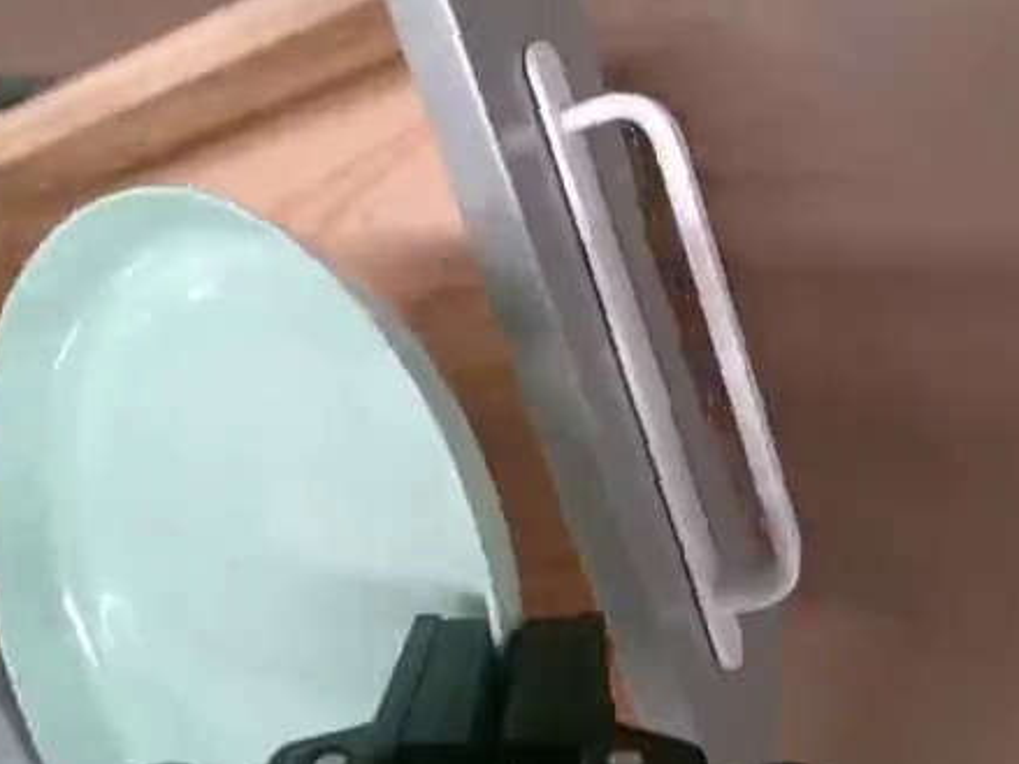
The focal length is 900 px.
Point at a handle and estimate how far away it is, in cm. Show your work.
Location: (727, 590)
Opposite edges: (601, 95), (767, 607)
Apparent span = √((767 − 601)² + (607 − 95)²) = 538 px
Real span ≈ 16.5 cm
Depth = focal length × real span / apparent span = 900 × 16.5 / 538 = 27.6 cm
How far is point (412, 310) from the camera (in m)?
0.384
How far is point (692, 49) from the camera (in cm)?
48.6
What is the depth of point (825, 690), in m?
0.576
